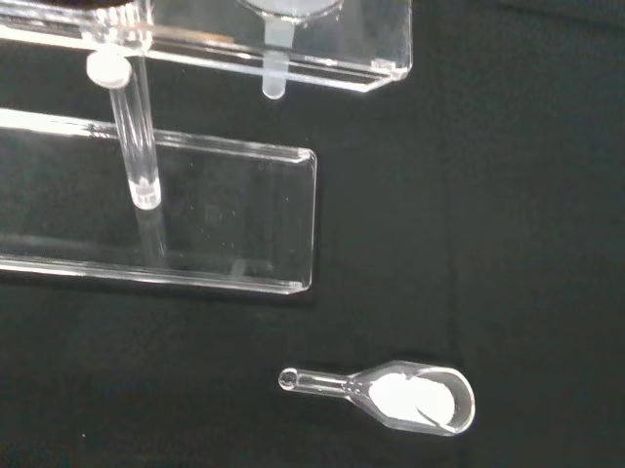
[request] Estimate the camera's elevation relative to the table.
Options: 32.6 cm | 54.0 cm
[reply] 32.6 cm
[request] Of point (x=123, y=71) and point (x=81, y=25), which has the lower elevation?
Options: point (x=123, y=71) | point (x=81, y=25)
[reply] point (x=123, y=71)
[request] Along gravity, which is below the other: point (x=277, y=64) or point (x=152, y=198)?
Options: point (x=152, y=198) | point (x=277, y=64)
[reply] point (x=152, y=198)
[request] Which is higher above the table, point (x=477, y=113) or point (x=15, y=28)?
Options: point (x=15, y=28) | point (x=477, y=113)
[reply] point (x=15, y=28)
